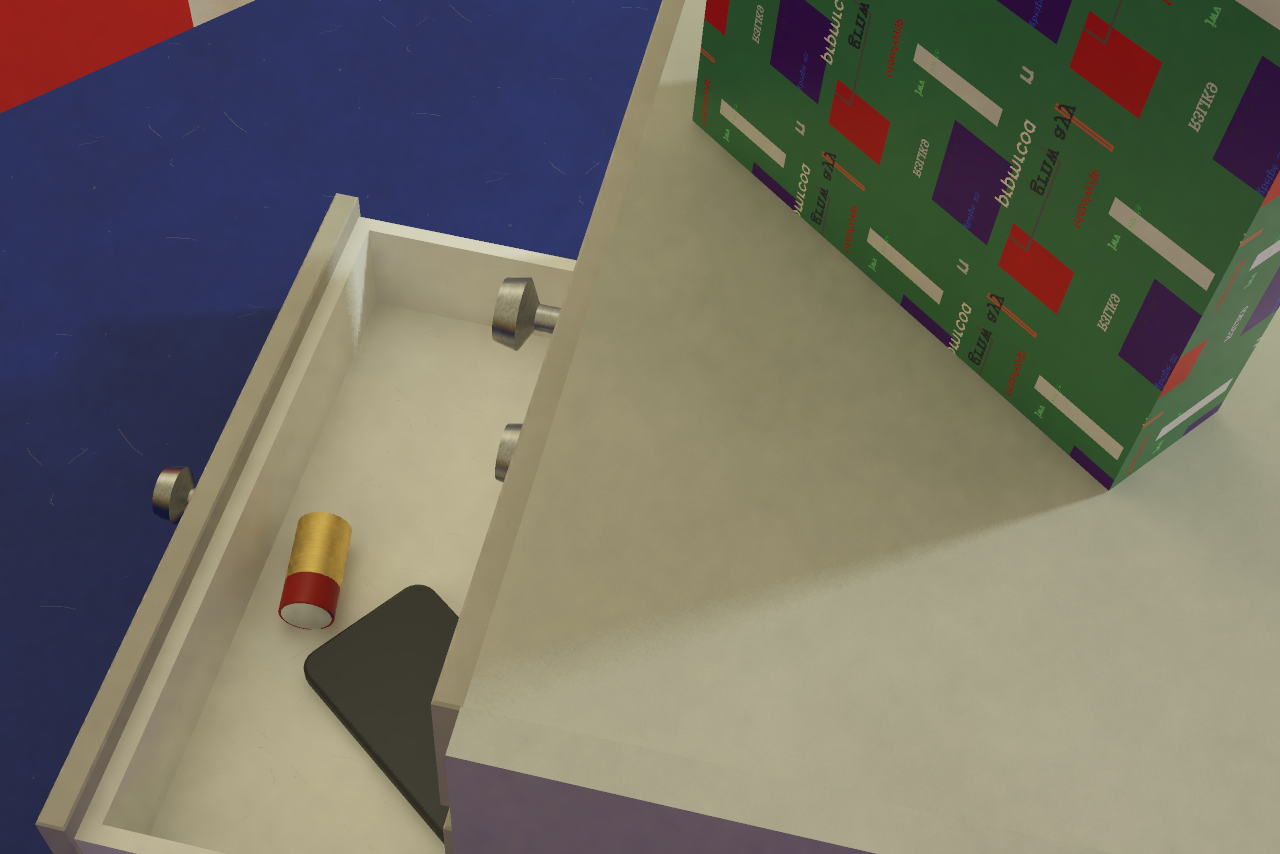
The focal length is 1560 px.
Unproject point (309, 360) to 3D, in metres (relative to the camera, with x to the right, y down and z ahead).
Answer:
(-0.161, -0.032, 0.757)

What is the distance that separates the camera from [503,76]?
100.3 cm

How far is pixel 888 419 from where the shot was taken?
19.32 inches

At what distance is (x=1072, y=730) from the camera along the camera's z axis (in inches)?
16.89

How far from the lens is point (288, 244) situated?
0.903 metres

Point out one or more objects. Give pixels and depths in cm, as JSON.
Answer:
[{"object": "battery", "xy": [315, 571], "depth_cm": 72.3}]

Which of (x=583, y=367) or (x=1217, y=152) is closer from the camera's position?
(x=1217, y=152)

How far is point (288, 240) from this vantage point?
35.63 inches

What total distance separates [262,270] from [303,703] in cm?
28.8

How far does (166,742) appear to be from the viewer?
666 millimetres

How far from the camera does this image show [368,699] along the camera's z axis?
704 mm

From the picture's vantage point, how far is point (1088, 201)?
1.399 ft

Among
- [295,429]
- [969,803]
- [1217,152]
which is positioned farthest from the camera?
[295,429]

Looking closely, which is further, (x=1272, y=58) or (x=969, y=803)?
(x=969, y=803)

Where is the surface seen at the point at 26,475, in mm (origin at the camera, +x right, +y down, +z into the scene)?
(-314, 25, 796)

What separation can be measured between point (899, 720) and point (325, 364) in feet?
1.439

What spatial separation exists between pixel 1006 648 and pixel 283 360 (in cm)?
41.6

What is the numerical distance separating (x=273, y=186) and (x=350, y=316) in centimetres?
16.2
